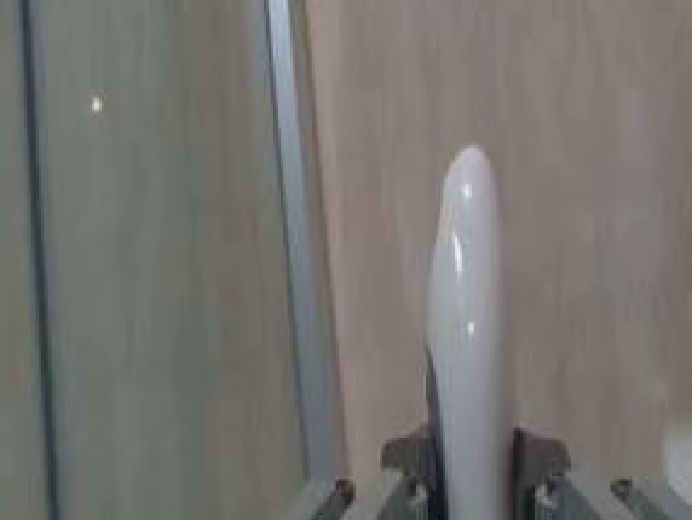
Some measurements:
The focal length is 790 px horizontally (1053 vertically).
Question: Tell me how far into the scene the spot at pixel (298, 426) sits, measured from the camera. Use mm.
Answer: 792 millimeters

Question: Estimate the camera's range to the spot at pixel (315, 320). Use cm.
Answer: 80.4 centimeters

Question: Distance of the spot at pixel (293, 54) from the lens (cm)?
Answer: 83.5 centimeters

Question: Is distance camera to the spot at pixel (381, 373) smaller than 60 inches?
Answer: yes

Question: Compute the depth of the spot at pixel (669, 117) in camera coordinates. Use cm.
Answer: 71.0 centimeters

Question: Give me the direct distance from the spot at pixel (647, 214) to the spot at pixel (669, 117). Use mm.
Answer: 73 millimeters

